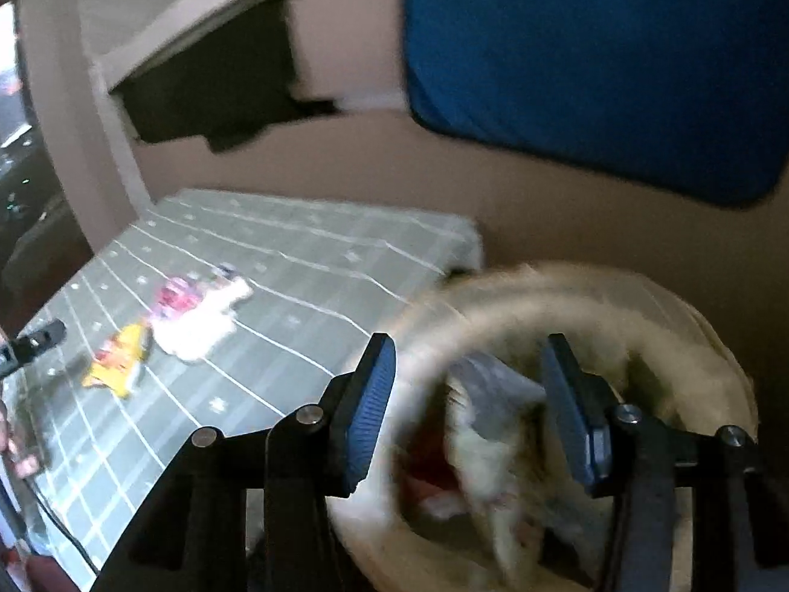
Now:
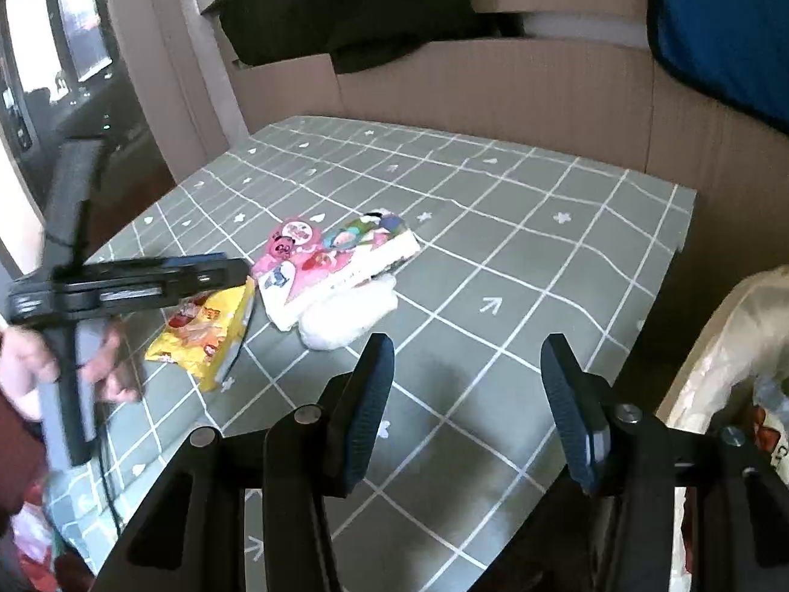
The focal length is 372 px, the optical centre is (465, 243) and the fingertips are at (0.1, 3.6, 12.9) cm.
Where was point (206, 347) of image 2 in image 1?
[120, 369]
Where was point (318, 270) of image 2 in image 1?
[185, 309]
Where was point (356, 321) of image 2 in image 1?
[208, 342]
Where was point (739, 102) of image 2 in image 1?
[488, 140]
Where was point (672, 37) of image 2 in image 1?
[424, 99]
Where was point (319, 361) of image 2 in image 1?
[194, 372]
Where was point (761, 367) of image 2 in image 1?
[486, 352]
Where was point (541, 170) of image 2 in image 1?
[346, 221]
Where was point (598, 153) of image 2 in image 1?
[394, 200]
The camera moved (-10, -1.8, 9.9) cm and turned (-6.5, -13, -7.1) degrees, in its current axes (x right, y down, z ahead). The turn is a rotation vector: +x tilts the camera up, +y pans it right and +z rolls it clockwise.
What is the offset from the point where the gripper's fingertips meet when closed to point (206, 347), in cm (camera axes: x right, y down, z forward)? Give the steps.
Match in image 1: (120, 369)
Lens distortion: too large to triangulate
Estimated depth: about 19.0 cm
Right of the camera: about -16.6 cm
Down from the camera: about 6.7 cm
From the fingertips = (right, down, depth) - fingertips = (-16.6, 6.7, 19.0) - (0.1, 3.6, 12.9) = (-16.7, 3.1, 6.1) cm
Would the fingertips close on that exact spot? no
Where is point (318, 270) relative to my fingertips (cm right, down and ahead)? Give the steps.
Match in image 1: (185, 309)
Lens distortion: too large to triangulate
Estimated depth: about 22.3 cm
Right of the camera: about -9.4 cm
Down from the camera: about 1.7 cm
From the fingertips = (right, down, depth) - fingertips = (-9.4, 1.7, 22.3) - (0.1, 3.6, 12.9) = (-9.5, -1.9, 9.4) cm
Would the fingertips close on that exact spot? no
